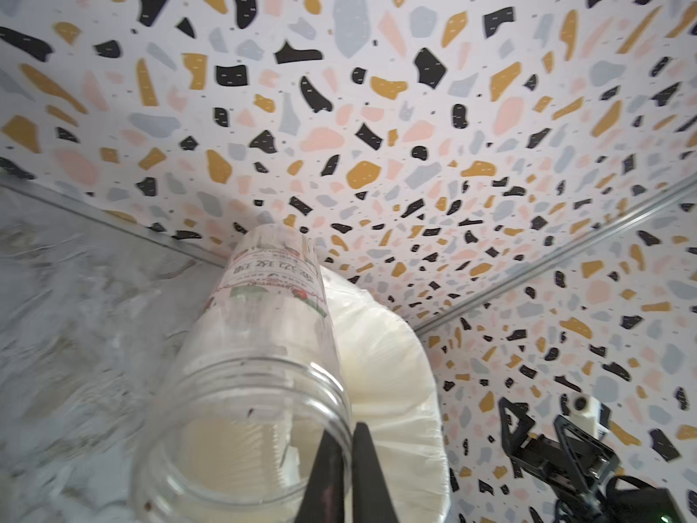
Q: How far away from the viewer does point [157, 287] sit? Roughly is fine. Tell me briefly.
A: 521 millimetres or so.
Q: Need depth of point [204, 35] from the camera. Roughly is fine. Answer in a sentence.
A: The depth is 344 millimetres.
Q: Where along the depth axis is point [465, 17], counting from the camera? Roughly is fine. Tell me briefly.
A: 386 millimetres from the camera.
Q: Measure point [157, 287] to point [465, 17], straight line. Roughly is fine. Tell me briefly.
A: roughly 607 millimetres
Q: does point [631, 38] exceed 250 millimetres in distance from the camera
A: yes
